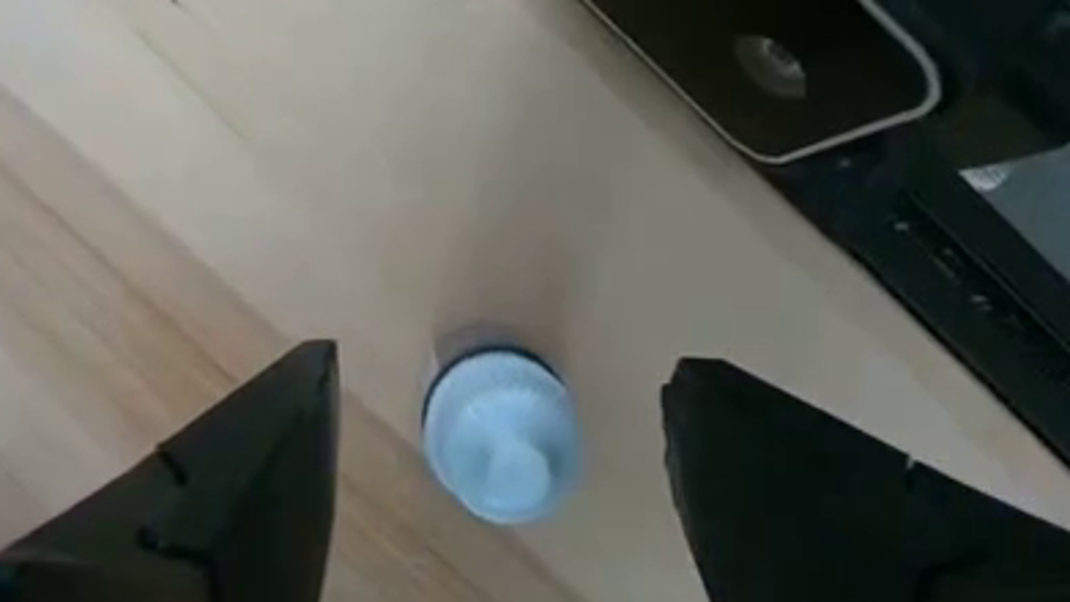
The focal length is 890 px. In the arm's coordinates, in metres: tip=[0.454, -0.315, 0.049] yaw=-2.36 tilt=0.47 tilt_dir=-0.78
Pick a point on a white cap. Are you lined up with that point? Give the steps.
White cap: at (499, 417)
Going straight down, the gripper lands at: (512, 383)
Offset right in the image ≈ -0.001 m
Offset up in the image ≈ -0.004 m
Image right, in the arm's axes = (cos(yaw), sin(yaw)) = (cos(-2.36), sin(-2.36)) = (-0.710, -0.704)
Image up, in the arm's axes = (-sin(yaw), cos(yaw)) = (0.704, -0.710)
Move = offset right × image right + offset up × image up = -0.001 × (-0.710, -0.704) + (-0.004) × (0.704, -0.710) = (-0.002, 0.004) m
New position = tip + move = (0.454, -0.315) + (-0.002, 0.004) = (0.452, -0.311) m
Distance to move = √((-0.002)² + 0.004²) = 0.004 m
Lined up (within 0.02 m)? 0.004 < 0.02, so yes
